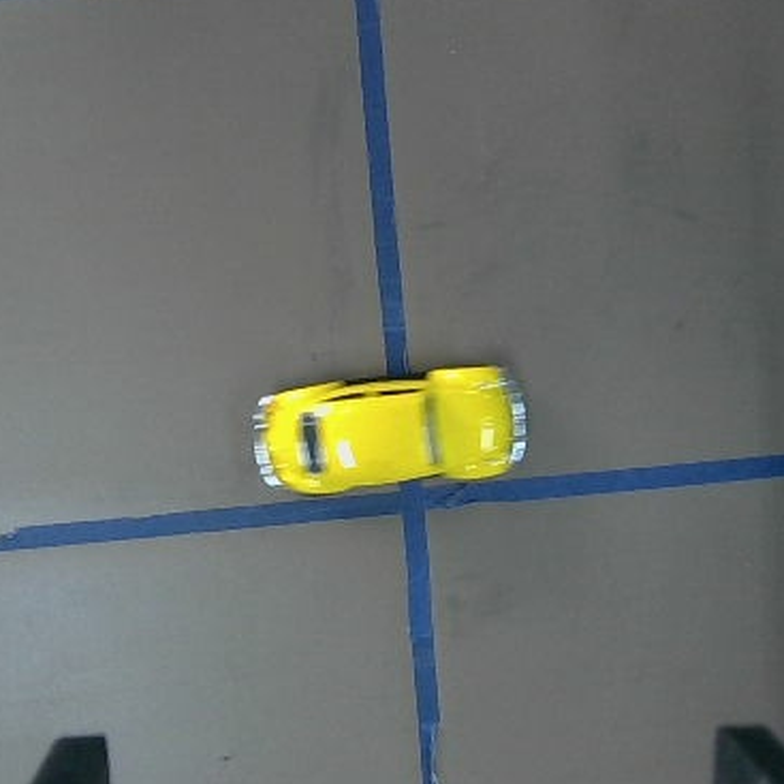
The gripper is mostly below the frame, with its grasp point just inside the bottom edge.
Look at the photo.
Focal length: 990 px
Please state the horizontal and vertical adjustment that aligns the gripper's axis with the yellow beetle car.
Left 0.4 inches, then up 0.7 inches

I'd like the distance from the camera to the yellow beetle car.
16.1 inches

